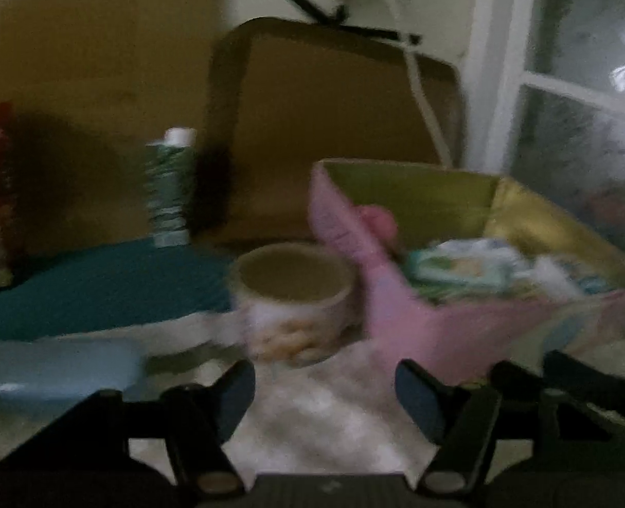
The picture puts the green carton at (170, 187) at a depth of 38.2 cm.
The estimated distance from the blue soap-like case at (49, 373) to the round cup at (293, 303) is 15.9 cm.
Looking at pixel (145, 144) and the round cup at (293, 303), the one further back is pixel (145, 144).
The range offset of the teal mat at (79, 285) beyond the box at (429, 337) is 10.0 cm.
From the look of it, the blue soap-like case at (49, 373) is 18.0 cm from the camera.
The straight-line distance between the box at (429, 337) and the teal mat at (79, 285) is 30.9 cm.
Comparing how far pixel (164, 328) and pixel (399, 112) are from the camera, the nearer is pixel (164, 328).
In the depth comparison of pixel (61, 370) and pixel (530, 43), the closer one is pixel (61, 370).
